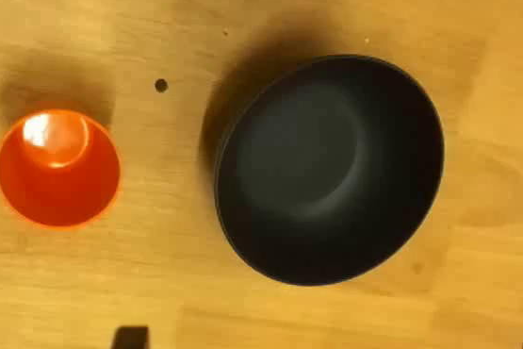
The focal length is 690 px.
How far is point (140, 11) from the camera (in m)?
0.473
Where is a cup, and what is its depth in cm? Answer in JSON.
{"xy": [57, 167], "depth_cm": 50.5}
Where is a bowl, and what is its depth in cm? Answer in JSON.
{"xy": [330, 170], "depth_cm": 55.9}
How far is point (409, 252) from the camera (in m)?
0.615
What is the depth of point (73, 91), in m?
0.487
